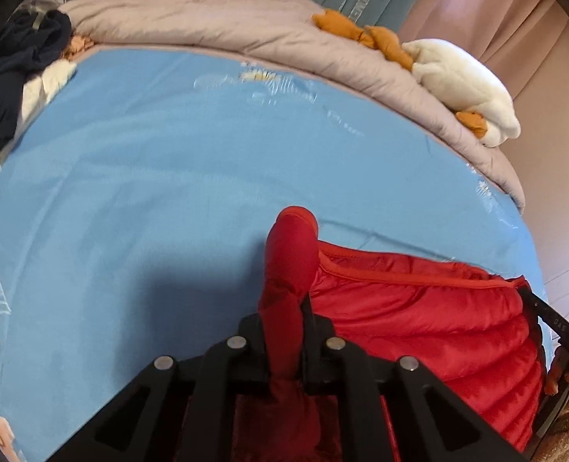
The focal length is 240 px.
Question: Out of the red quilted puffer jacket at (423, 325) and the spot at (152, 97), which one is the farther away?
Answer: The spot at (152, 97).

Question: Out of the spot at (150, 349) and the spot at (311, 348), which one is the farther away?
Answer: The spot at (150, 349).

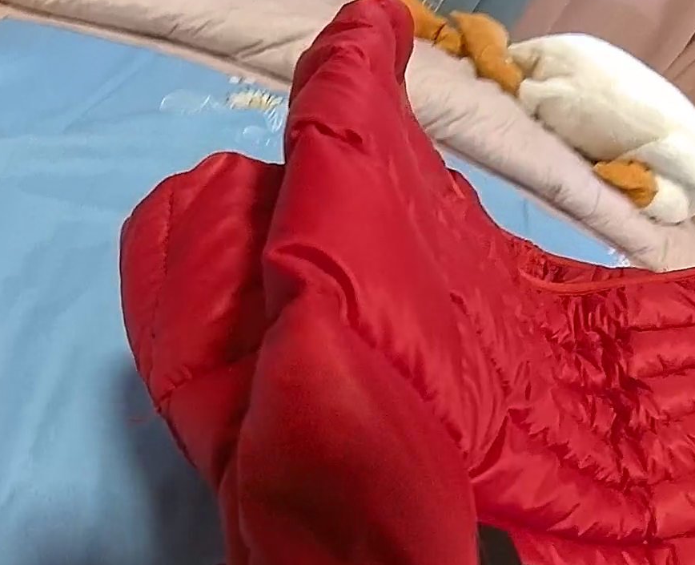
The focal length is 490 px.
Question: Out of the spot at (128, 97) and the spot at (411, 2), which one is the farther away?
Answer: The spot at (411, 2).

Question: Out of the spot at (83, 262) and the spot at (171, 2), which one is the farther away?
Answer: The spot at (171, 2).

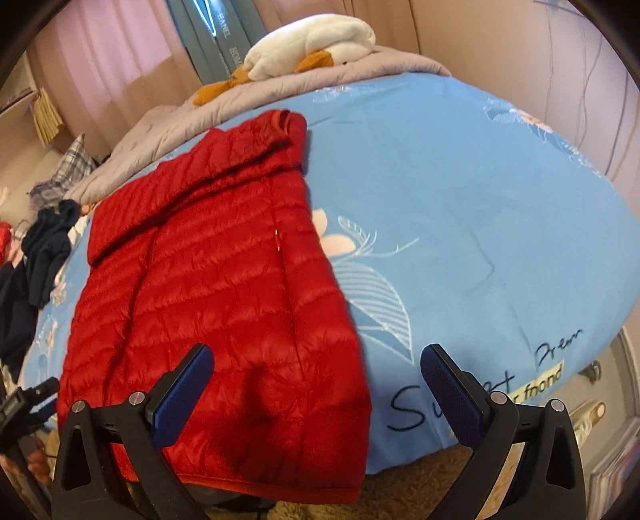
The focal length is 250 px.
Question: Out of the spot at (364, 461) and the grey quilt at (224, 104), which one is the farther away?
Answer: The grey quilt at (224, 104).

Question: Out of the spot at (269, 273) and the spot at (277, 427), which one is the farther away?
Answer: The spot at (269, 273).

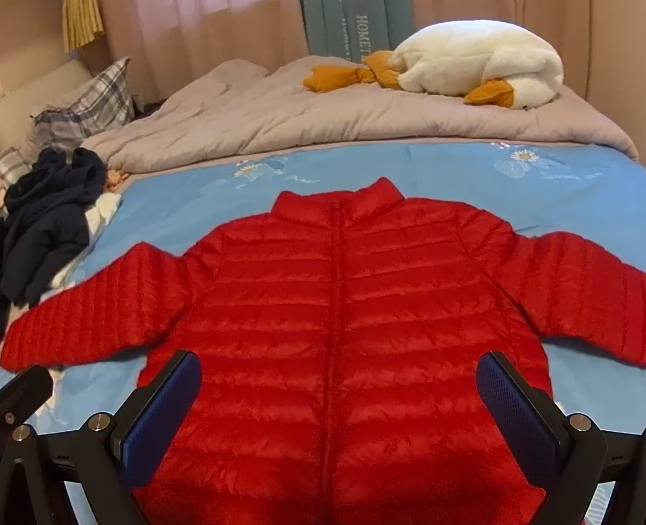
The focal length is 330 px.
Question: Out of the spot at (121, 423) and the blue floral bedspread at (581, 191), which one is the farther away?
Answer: The blue floral bedspread at (581, 191).

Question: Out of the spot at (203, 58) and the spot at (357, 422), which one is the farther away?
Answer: The spot at (203, 58).

